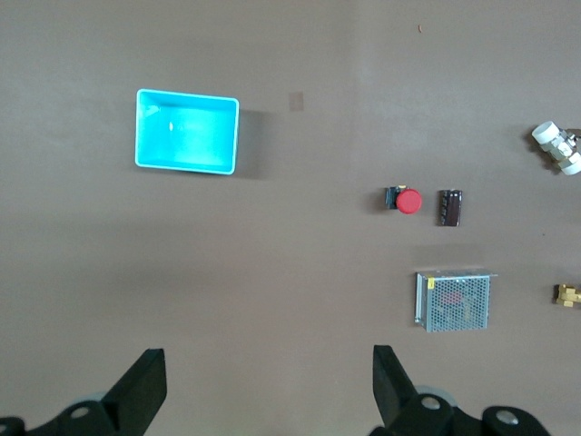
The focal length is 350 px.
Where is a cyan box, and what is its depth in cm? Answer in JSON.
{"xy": [186, 131], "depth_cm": 57.0}
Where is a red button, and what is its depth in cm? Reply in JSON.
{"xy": [404, 200], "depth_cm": 52.9}
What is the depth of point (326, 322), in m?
0.638
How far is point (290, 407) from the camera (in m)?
0.662
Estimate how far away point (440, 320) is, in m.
0.612
